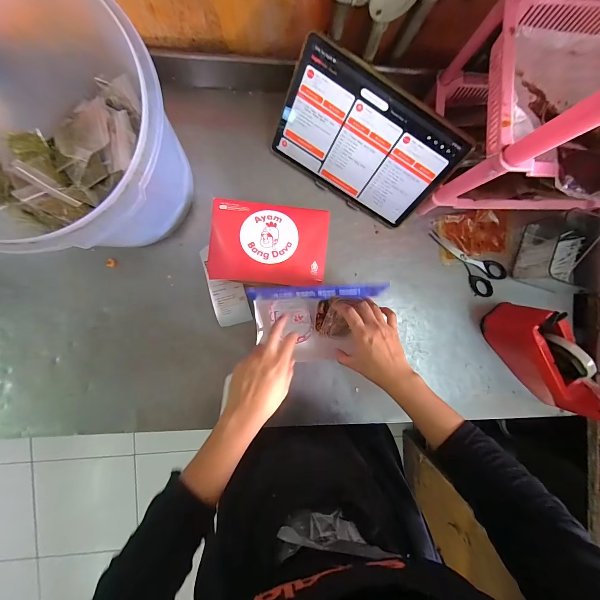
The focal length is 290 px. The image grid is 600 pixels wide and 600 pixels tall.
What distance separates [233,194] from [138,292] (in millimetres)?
228

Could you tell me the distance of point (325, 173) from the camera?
1.583ft

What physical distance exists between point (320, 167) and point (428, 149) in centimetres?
16.2

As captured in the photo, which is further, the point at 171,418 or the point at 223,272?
the point at 171,418

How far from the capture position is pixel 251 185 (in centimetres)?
48.8

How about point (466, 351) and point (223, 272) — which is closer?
point (223, 272)

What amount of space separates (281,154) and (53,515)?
7.159ft

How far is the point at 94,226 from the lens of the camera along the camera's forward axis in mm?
262

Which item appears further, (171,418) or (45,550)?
(45,550)

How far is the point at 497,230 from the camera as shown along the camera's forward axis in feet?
1.700

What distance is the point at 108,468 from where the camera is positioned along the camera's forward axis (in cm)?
192.7

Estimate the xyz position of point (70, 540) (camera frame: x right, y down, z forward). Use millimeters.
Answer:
(-1273, 1336, 1626)

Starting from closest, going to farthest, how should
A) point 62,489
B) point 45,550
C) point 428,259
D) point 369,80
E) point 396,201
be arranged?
1. point 369,80
2. point 396,201
3. point 428,259
4. point 45,550
5. point 62,489

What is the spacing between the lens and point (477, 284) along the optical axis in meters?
0.526

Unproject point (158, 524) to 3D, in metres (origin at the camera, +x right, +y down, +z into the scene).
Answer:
(-0.153, 0.243, 0.317)

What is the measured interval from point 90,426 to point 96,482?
6.258 ft

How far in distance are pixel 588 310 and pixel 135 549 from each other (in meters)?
0.757

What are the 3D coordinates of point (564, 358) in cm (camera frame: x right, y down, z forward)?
(39.7, 8.8, 43.9)

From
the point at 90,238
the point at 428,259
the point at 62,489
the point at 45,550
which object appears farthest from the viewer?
the point at 62,489

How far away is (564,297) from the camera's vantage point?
1.722 feet

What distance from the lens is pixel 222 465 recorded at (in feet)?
1.048

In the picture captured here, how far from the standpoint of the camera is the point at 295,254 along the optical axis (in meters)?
0.426

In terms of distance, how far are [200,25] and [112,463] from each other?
2402 mm
